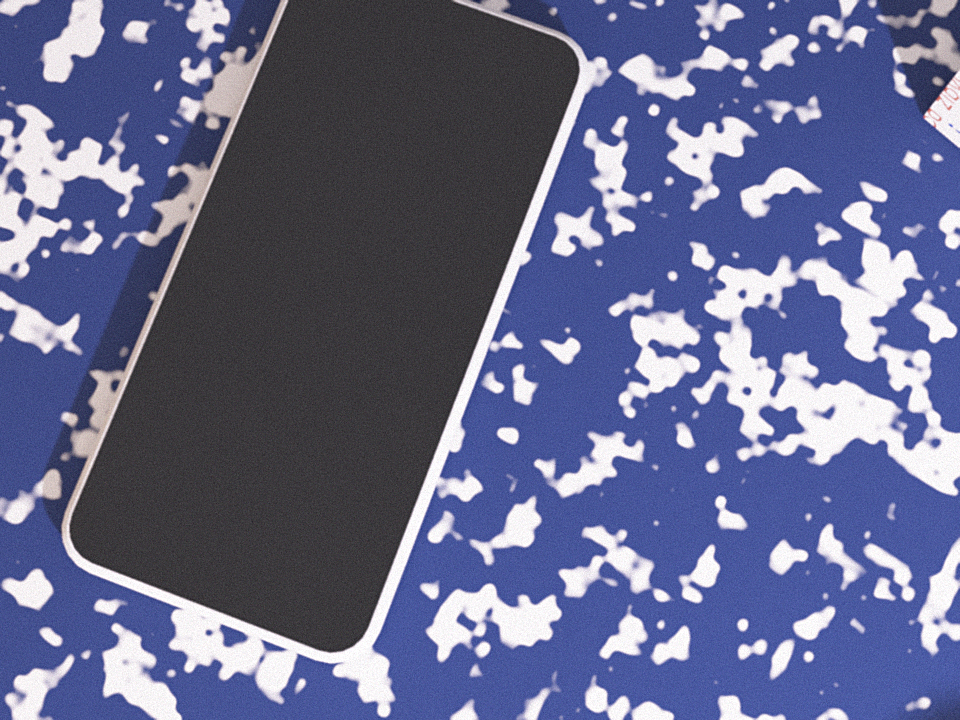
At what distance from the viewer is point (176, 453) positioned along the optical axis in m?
0.36

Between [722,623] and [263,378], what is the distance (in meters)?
0.12

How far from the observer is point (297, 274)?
36.5 centimetres

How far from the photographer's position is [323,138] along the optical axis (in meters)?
0.37

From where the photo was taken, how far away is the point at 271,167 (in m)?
0.37

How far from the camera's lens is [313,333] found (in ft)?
1.19

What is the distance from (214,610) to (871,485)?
0.15 metres

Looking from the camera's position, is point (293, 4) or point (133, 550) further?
point (293, 4)

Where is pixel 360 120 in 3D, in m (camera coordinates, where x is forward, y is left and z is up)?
(0.372, 0.028, 0.056)

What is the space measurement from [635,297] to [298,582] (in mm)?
102

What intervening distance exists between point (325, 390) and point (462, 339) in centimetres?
3.3

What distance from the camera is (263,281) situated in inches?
14.37

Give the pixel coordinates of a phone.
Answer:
(327,317)

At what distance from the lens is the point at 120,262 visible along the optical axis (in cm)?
37.5

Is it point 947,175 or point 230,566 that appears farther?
point 947,175

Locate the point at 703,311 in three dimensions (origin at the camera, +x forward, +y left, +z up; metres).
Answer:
(0.371, -0.052, 0.011)

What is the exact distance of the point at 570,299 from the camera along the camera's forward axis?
0.37 meters
